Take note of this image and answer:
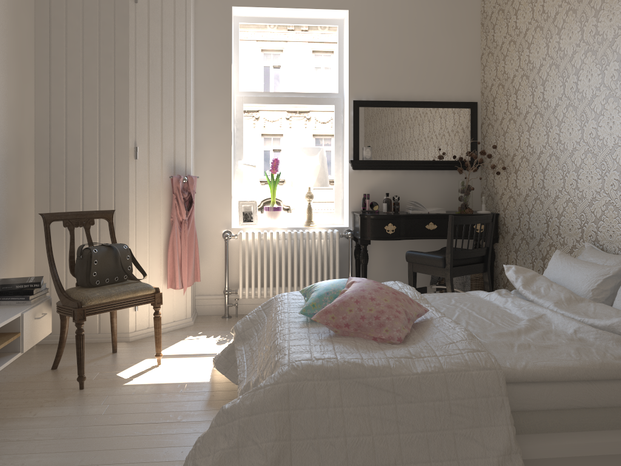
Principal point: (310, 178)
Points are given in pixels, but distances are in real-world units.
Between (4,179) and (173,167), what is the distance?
1.10 metres

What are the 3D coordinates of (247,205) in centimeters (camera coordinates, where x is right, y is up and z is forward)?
(-52, -22, 439)

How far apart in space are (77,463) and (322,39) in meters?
3.62

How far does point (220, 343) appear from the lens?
3.54 m

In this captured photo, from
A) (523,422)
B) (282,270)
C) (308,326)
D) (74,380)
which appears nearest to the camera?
(523,422)

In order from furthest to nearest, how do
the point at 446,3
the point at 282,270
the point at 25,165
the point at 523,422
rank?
the point at 446,3, the point at 282,270, the point at 25,165, the point at 523,422

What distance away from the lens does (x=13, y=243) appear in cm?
323

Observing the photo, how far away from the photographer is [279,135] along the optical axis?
4.60m

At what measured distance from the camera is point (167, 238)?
3830 millimetres

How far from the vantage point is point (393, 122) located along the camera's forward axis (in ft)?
14.5

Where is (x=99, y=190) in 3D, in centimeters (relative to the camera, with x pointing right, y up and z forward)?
(-142, -8, 358)

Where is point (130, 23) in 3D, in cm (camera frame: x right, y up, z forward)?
(-121, 105, 360)

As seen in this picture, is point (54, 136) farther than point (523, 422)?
Yes

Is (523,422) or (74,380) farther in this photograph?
(74,380)

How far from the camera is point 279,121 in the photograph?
15.1 feet

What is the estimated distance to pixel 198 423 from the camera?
2.38m

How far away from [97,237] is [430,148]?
2.66m

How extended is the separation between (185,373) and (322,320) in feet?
4.47

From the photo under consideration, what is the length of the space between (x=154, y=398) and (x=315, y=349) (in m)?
1.26

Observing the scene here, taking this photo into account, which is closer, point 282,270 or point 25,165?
point 25,165

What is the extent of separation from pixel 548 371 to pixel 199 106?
129 inches

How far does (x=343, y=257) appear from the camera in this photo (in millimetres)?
4394

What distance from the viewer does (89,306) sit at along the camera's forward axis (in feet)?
9.28
